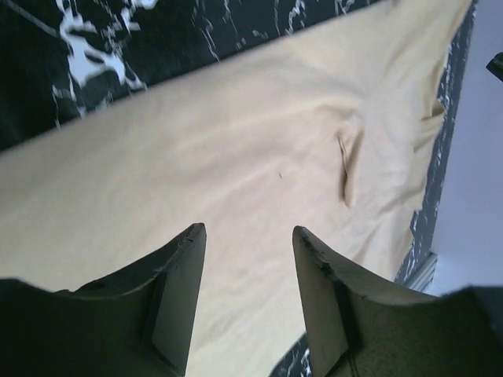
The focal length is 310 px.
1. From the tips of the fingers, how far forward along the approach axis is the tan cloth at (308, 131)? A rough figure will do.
About 15 centimetres.
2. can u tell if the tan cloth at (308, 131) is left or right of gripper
Right.
